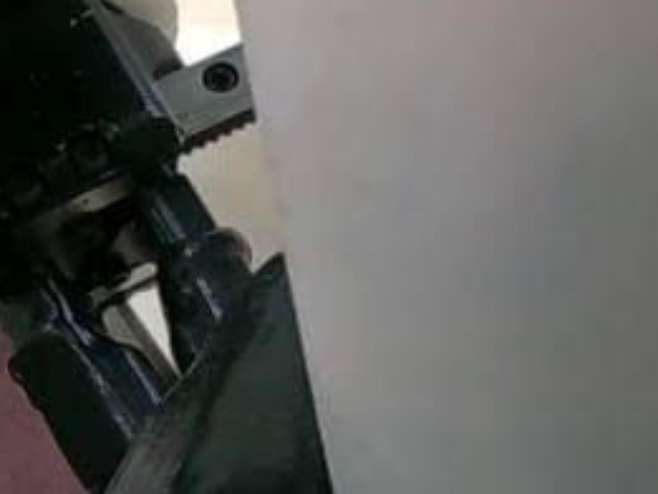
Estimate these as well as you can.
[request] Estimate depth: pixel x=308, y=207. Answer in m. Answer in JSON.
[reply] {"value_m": 0.060}
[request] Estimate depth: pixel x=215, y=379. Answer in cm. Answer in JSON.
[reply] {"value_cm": 6.7}
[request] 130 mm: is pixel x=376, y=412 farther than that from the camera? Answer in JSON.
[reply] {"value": false}
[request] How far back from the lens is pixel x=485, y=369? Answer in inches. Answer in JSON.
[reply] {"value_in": 2.2}
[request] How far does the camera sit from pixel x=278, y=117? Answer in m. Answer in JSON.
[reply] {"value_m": 0.062}
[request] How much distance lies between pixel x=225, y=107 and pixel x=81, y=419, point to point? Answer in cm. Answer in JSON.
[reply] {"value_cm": 4.7}
